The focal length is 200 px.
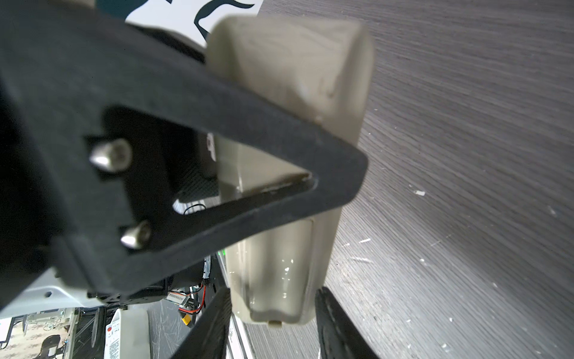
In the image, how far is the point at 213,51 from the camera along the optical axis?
0.054m

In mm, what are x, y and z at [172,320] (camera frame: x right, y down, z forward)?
(-214, 275, 426)

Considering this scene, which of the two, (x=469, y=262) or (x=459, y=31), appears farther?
(x=459, y=31)

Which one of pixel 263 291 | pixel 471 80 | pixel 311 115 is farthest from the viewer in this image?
pixel 471 80

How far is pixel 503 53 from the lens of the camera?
0.136 metres

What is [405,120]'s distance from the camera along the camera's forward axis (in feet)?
0.565

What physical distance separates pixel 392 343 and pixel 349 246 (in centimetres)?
7.1

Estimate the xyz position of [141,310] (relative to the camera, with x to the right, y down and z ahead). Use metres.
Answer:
(-0.353, 0.321, 0.538)

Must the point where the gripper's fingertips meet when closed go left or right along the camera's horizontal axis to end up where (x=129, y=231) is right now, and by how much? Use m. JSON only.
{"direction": "left", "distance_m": 0.036}

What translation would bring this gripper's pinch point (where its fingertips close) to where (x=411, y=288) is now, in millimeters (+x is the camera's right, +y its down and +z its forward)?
(105, 25, 57)

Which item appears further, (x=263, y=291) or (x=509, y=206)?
(x=509, y=206)

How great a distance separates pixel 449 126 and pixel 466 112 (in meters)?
0.012

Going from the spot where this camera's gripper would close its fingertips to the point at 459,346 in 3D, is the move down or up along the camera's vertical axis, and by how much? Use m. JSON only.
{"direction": "down", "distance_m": 0.048}

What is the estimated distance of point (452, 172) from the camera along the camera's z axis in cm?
14.5

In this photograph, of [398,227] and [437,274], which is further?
[398,227]

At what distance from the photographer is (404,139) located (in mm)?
171

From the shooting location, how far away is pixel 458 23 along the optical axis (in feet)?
0.514

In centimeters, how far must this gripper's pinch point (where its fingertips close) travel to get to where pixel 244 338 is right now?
23.2

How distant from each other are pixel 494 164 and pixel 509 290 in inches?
2.83

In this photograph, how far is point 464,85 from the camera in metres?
0.148

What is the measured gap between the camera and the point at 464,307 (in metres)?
0.130

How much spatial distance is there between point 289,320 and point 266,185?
0.230ft

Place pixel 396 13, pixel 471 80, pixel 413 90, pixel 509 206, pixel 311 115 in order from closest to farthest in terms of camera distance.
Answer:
1. pixel 311 115
2. pixel 509 206
3. pixel 471 80
4. pixel 413 90
5. pixel 396 13

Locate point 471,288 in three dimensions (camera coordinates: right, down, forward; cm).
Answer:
(12.8, 6.4, 12.9)

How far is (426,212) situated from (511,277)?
0.170ft

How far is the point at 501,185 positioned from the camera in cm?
12.7

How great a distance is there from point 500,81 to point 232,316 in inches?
8.21
